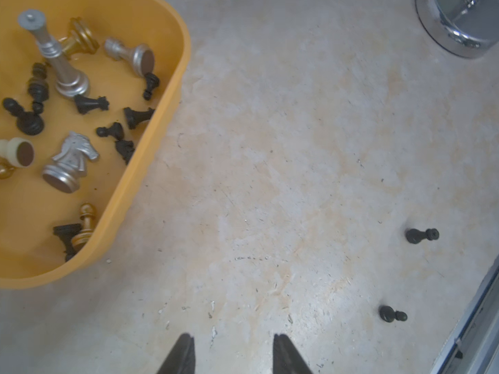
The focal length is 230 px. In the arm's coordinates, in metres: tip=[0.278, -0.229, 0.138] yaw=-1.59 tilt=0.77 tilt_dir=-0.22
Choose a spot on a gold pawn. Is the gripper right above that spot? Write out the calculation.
Gold pawn: pixel (88, 212)
Spot straight below the gripper: (199, 305)
Gap right in the image ≈ -0.101 m
Gap up in the image ≈ 0.075 m
Image right, in the arm's axes = (cos(yaw), sin(yaw)) = (cos(-1.59), sin(-1.59)) = (-0.019, -1.000)
Image up, in the arm's axes = (-sin(yaw), cos(yaw)) = (1.000, -0.019)
Move = gap right × image right + gap up × image up = -0.101 × (-0.019, -1.000) + 0.075 × (1.000, -0.019) = (0.077, 0.100) m
Goal = tip + move = (0.278, -0.229) + (0.077, 0.100) = (0.355, -0.129) m
Distance to move = √(0.077² + 0.100²) = 0.126 m
Lined up (within 0.02 m)? 0.126 ≥ 0.02, so no
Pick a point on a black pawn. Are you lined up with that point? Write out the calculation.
Black pawn: pixel (86, 104)
Spot straight below the gripper: (199, 305)
Gap right in the image ≈ -0.117 m
Gap up in the image ≈ 0.175 m
Image right, in the arm's axes = (cos(yaw), sin(yaw)) = (cos(-1.59), sin(-1.59)) = (-0.019, -1.000)
Image up, in the arm's axes = (-sin(yaw), cos(yaw)) = (1.000, -0.019)
Move = gap right × image right + gap up × image up = -0.117 × (-0.019, -1.000) + 0.175 × (1.000, -0.019) = (0.177, 0.114) m
Goal = tip + move = (0.278, -0.229) + (0.177, 0.114) = (0.455, -0.115) m
Distance to move = √(0.177² + 0.114²) = 0.211 m
Lined up (within 0.02 m)? 0.211 ≥ 0.02, so no
